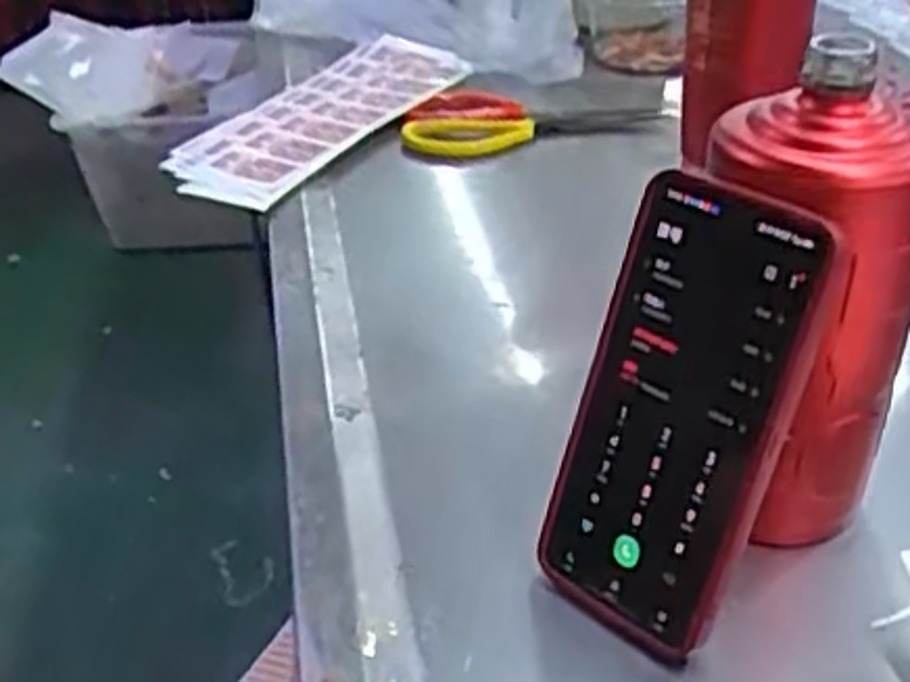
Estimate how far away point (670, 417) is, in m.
0.43
